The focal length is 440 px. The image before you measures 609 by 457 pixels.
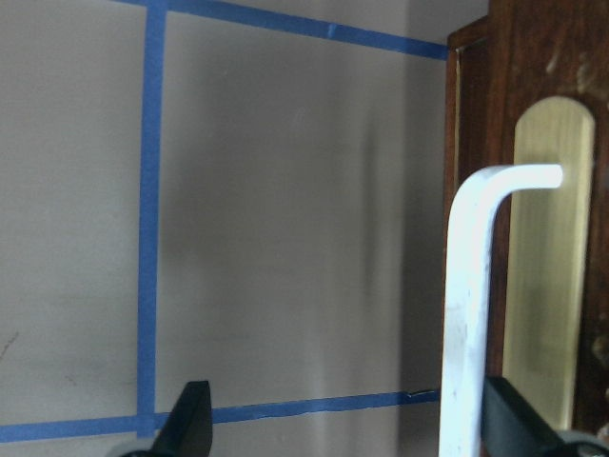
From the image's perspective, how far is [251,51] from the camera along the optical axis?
0.860ft

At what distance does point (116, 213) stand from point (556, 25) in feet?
0.751

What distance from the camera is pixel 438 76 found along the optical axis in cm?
30.3

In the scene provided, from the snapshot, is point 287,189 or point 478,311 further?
point 287,189

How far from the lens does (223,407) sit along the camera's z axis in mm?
279

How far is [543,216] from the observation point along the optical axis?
0.160 metres

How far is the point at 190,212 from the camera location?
0.261 meters

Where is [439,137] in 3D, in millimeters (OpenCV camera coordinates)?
(91, -63, 307)

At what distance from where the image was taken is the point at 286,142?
10.80 inches

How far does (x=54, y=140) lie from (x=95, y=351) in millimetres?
120

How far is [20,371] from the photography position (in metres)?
0.241

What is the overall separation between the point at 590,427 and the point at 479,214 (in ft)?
0.269

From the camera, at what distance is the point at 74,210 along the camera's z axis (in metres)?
0.241

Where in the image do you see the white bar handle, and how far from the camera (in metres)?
[467, 315], 0.143 metres

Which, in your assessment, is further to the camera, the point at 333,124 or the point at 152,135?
the point at 333,124

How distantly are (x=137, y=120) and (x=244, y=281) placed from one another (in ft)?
0.369

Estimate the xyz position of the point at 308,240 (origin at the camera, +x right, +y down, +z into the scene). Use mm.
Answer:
(0, 8, 285)

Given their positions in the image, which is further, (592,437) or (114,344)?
(114,344)
